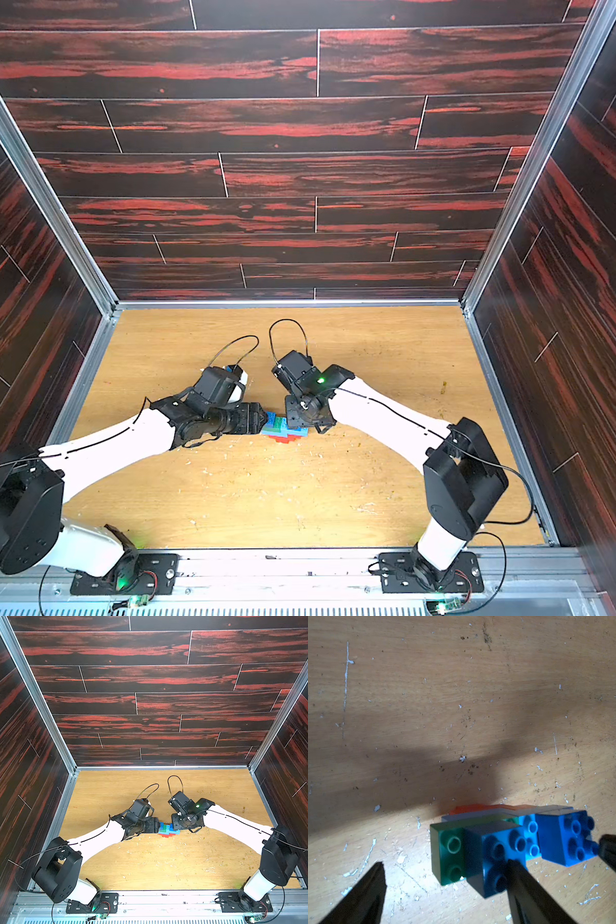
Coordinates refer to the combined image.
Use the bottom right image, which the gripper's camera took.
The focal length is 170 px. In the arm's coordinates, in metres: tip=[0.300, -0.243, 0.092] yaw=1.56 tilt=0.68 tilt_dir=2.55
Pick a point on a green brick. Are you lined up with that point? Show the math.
Green brick: pixel (447, 854)
Spot straight below the gripper: (441, 869)
Error right in the picture ≈ 0.003 m
Error up in the picture ≈ 0.008 m
Picture right, in the arm's axes = (cos(yaw), sin(yaw)) = (cos(1.56), sin(1.56)) = (0.011, 1.000)
Picture up, in the arm's axes = (-sin(yaw), cos(yaw)) = (-1.000, 0.011)
Move = error right × picture right + error up × picture up = 0.003 × (0.011, 1.000) + 0.008 × (-1.000, 0.011) = (-0.008, 0.003) m
New position = tip + move = (0.300, -0.243) + (-0.008, 0.003) = (0.292, -0.240) m
Distance to move = √((-0.008)² + 0.003²) = 0.009 m
Lined up (within 0.02 m)? 0.009 < 0.02, so yes
